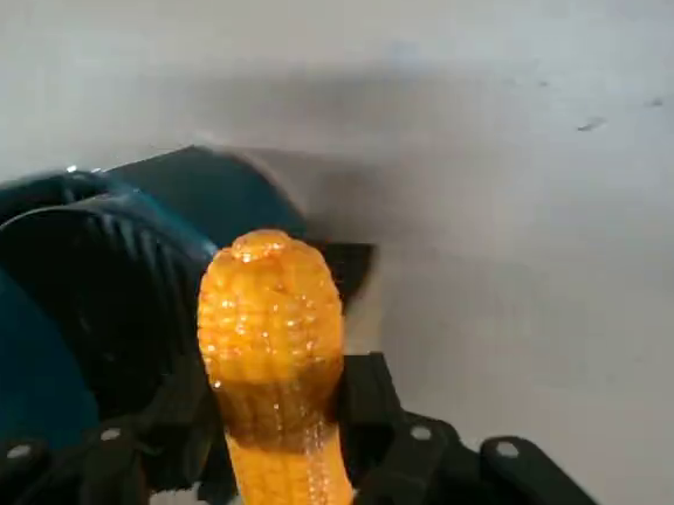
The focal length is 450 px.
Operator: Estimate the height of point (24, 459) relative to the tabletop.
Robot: 25.2 cm
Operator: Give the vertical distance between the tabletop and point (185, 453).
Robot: 23.3 cm
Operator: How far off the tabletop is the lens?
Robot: 30.5 cm
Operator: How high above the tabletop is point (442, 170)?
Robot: 0.0 cm
